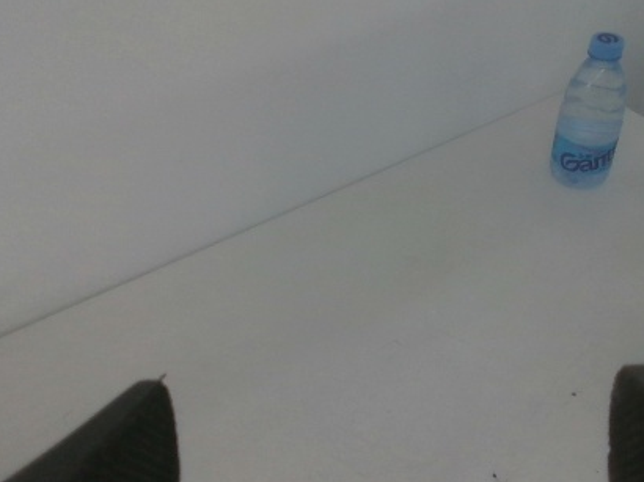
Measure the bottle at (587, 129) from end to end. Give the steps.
Actual size ≈ 16.3 cm
Opposite edges: (574, 186), (610, 33)
Apparent size = √((610 − 574)² + (186 − 33)²) = 157 px
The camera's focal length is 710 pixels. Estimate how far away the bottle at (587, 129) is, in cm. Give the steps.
Depth = focal length × actual size ÷ apparent size = 710 × 16.3 ÷ 157 = 73.7 cm
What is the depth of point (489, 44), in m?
0.802
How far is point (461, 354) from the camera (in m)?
0.615
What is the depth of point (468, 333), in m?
0.630
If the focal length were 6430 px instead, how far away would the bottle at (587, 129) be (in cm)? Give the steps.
Depth = focal length × actual size ÷ apparent size = 6430 × 16.3 ÷ 157 = 667.6 cm
